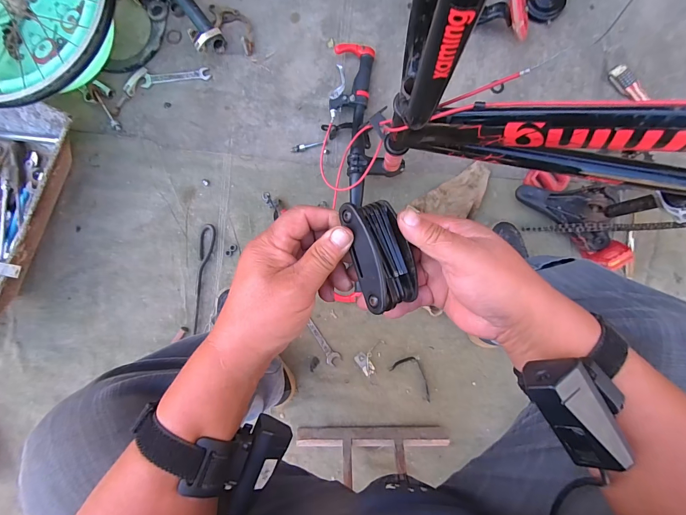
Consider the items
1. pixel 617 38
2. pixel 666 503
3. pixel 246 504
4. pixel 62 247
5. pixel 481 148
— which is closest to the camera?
pixel 666 503

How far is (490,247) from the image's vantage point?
23.3 centimetres

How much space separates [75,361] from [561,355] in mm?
875

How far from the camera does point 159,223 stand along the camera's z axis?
28.33 inches

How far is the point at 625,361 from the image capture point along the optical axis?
8.93 inches

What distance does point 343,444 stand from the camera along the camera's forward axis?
0.69 meters

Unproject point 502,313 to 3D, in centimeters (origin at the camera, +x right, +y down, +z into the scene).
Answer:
(11.1, 3.9, 23.5)

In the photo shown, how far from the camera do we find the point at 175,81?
2.338ft

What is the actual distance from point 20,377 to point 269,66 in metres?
0.88

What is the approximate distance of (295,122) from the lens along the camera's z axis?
2.404 feet

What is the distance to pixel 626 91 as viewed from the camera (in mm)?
748

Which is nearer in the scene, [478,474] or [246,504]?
[246,504]

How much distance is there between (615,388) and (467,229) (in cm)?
13.6

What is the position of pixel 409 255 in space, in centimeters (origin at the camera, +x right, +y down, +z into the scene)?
(5.3, -0.2, 26.6)

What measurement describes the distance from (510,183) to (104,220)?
0.90 metres

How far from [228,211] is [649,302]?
2.282ft

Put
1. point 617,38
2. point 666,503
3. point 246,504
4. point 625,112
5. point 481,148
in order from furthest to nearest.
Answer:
point 617,38 → point 481,148 → point 625,112 → point 246,504 → point 666,503

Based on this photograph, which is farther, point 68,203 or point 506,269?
point 68,203

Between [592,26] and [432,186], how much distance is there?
20.27 inches

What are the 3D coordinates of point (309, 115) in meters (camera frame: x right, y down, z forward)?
(-0.075, -0.313, 0.729)

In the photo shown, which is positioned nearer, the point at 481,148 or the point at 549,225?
the point at 481,148

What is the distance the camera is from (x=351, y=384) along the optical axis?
730 mm

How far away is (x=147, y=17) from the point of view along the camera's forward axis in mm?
701
